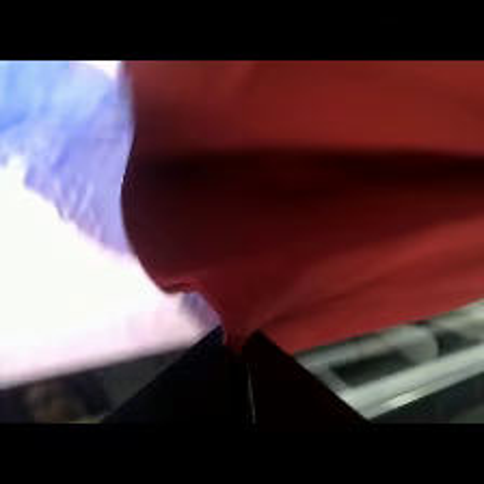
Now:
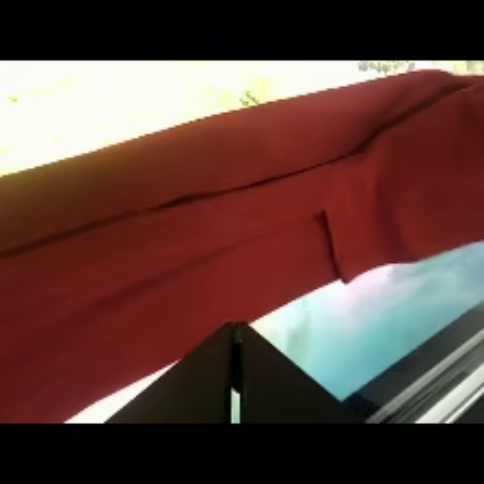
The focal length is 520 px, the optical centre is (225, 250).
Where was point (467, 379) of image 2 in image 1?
out of view
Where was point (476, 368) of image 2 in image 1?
out of view
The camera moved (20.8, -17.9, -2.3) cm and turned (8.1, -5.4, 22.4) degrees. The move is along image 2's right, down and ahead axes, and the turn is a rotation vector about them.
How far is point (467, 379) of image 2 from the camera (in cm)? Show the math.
Same point in image 1: out of view, so can't triangulate
Depth ≈ 59.2 cm
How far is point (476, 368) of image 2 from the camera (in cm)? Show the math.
Same point in image 1: out of view, so can't triangulate
Depth ≈ 60.0 cm
